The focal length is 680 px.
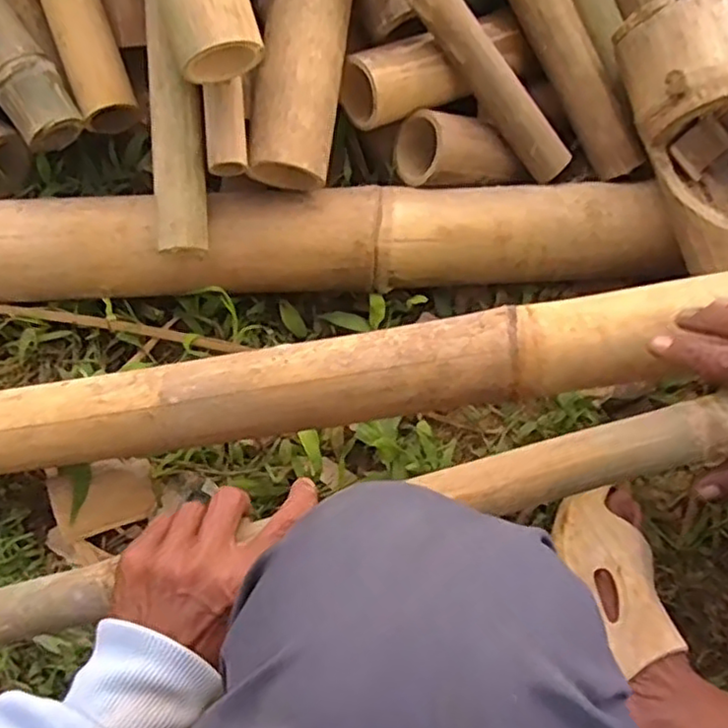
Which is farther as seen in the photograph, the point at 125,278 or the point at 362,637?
the point at 125,278

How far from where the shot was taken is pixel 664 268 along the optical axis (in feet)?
1.930

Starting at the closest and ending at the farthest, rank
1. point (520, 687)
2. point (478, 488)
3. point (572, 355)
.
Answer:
point (520, 687)
point (478, 488)
point (572, 355)

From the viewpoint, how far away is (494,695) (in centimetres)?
16.2

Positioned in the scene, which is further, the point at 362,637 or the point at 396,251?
the point at 396,251

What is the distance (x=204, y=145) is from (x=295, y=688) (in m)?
0.441

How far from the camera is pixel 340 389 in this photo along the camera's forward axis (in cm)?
46.2

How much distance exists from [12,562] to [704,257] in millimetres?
597

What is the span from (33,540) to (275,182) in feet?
1.180

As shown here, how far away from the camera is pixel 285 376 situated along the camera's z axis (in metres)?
0.466

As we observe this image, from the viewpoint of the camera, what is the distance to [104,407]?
47.6 centimetres

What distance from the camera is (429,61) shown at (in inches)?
22.66

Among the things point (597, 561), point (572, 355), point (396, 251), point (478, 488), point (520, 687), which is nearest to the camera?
point (520, 687)

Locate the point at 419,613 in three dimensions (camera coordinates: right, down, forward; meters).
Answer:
(0.013, 0.061, 0.167)

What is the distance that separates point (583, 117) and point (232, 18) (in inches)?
12.26

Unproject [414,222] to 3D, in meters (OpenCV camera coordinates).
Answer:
(0.041, -0.117, 0.571)

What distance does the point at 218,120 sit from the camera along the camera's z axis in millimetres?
514

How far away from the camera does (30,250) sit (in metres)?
0.533

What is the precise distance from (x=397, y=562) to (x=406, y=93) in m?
0.478

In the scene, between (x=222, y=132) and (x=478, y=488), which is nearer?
(x=478, y=488)

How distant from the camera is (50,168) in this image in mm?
602

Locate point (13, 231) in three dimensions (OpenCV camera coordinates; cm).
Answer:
(-27.5, -10.4, 52.9)

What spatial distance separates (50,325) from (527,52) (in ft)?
1.561
